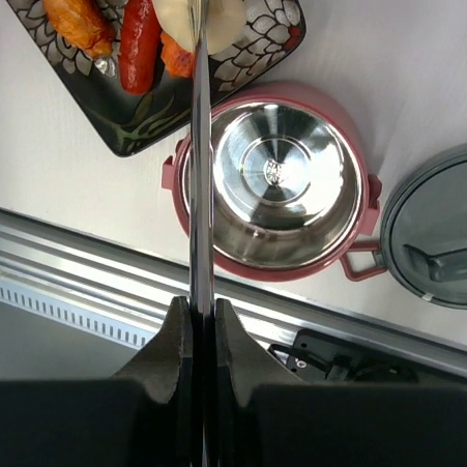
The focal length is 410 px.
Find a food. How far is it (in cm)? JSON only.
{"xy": [141, 30], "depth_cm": 29.3}
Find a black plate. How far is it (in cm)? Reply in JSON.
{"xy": [129, 121], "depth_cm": 35.0}
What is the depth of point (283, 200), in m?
0.357
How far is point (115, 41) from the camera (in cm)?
32.7
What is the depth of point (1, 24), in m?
0.354
